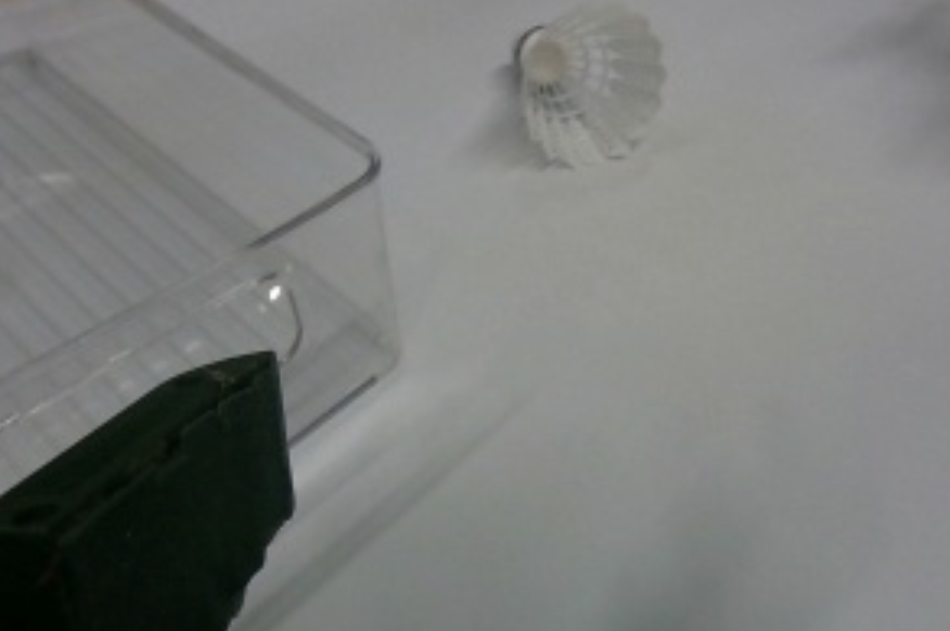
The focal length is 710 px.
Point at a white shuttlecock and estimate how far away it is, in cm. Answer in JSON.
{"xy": [590, 69], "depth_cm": 30.1}
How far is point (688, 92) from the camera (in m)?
0.342
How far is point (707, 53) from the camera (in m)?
0.366
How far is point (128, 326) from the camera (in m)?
0.142
